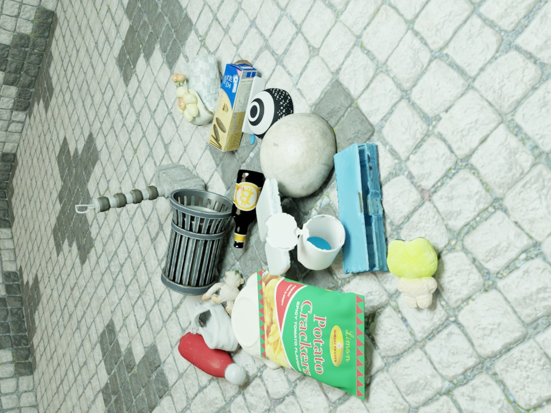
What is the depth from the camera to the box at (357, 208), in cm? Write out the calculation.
Edges: (355, 143), (365, 272)
Real size parallel to the image plane: about 23.3 cm
Size in the image = sqrt((365 - 355)^2 + (272 - 143)^2) = 129 px
Focal length: about 530 px
Distance from the camera = focal length * real size / size in the image = 530 * 23.3 / 129 = 95.7 cm
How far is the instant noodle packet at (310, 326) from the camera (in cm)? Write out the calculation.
Edges: (260, 270), (363, 398)
Real size parallel to the image plane: about 31.3 cm
Size in the image = sqrt((363 - 260)^2 + (398 - 270)^2) = 164 px
Distance from the camera = focal length * real size / size in the image = 530 * 31.3 / 164 = 101.2 cm
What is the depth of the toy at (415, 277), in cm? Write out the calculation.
Edges: (420, 237), (420, 308)
Real size parallel to the image plane: about 11.6 cm
Size in the image = 308 - 237 = 71 px
Distance from the camera = focal length * real size / size in the image = 530 * 11.6 / 71 = 86.6 cm
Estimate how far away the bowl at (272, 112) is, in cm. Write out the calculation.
Edges: (248, 125), (288, 93)
Real size parallel to the image plane: about 11.5 cm
Size in the image = sqrt((288 - 248)^2 + (125 - 93)^2) = 51 px
Distance from the camera = focal length * real size / size in the image = 530 * 11.5 / 51 = 119.5 cm
